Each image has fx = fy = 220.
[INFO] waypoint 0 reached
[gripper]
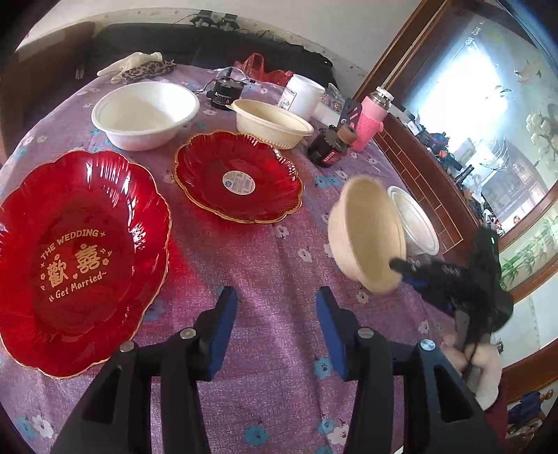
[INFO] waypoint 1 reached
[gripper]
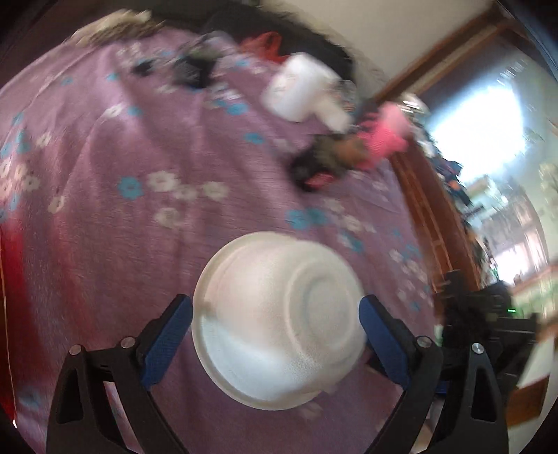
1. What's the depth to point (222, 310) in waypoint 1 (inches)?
roughly 5 inches
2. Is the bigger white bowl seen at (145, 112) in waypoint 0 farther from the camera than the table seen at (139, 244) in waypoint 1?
yes
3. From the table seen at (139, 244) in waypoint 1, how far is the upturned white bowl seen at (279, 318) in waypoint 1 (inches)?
roughly 4 inches
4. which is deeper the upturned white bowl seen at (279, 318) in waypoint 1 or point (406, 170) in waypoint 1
point (406, 170) in waypoint 1
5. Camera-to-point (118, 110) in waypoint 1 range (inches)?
roughly 6 inches
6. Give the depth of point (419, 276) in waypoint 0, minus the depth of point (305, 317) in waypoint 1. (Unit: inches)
4 inches
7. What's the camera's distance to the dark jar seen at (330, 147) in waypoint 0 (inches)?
roughly 14 inches
